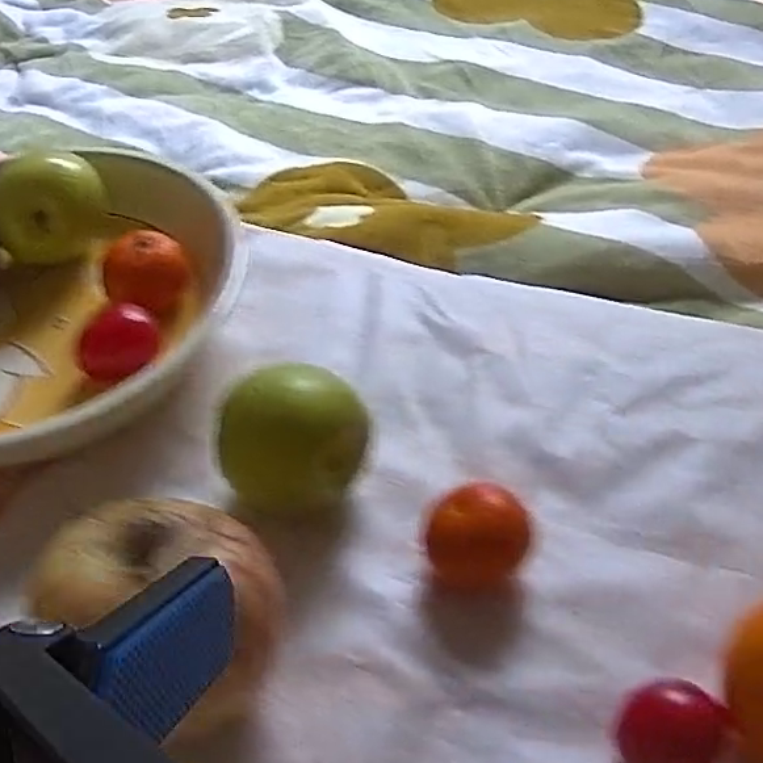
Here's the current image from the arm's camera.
**Question:** After spinning the image half a turn, is the red tomato near <674, 725> on the left-hand side?
**Answer:** Yes

**Question:** If the green apple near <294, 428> were moved slightly leftward in the frame, would it get farther from the red tomato near <674, 725> in the image?
**Answer:** Yes

